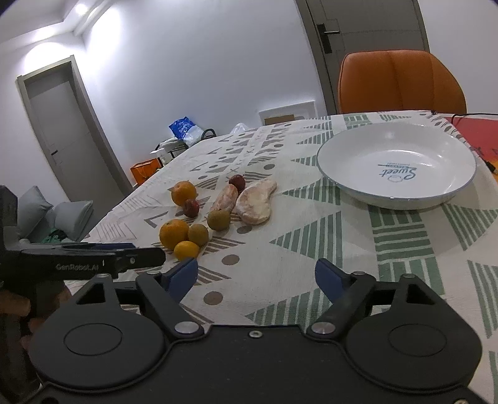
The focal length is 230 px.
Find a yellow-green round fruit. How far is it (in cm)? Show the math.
Pixel: (198, 232)
Edges: (189, 228), (208, 239)
Apparent size = √((208 − 189)² + (239 − 228)²) = 22 px
True size ≈ 2.6 cm
Depth = focal length × true size / apparent size = 230 × 2.6 / 22 = 27.2 cm
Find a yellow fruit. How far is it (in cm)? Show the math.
Pixel: (185, 249)
Edges: (173, 252), (199, 247)
Apparent size = √((199 − 173)² + (252 − 247)²) = 26 px
True size ≈ 2.9 cm
Depth = focal length × true size / apparent size = 230 × 2.9 / 26 = 25.7 cm
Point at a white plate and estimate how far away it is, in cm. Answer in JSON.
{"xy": [396, 164], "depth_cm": 26.5}
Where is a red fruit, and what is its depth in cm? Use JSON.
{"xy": [190, 208], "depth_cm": 31.5}
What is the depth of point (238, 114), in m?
1.841
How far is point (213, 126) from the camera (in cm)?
198.7
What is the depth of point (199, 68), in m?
1.682
